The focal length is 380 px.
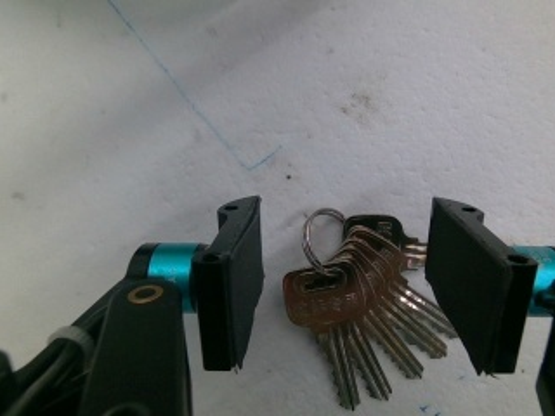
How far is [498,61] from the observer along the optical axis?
11.8 cm

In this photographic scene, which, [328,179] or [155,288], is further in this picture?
[328,179]

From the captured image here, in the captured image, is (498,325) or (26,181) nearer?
(498,325)

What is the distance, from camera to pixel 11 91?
0.12 meters

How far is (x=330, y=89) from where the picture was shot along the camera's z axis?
11.9 centimetres

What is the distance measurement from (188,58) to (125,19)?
2.2 cm

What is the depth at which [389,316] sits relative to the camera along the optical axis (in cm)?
11.9

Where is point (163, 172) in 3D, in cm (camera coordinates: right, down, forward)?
(-3.5, -1.1, 12.1)

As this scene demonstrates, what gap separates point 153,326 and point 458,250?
0.204 ft

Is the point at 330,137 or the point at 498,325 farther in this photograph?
the point at 330,137

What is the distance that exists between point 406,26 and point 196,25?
0.220ft

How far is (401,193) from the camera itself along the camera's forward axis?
0.392ft

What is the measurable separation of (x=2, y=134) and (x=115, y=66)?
0.131ft

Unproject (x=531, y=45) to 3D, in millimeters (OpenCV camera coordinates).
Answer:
(85, -54, 118)

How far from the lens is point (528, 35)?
118 mm

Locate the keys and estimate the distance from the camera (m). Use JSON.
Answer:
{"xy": [358, 304], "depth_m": 0.117}

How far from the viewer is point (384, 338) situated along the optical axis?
119mm

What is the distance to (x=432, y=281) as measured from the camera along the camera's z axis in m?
0.09

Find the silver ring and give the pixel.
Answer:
(323, 236)
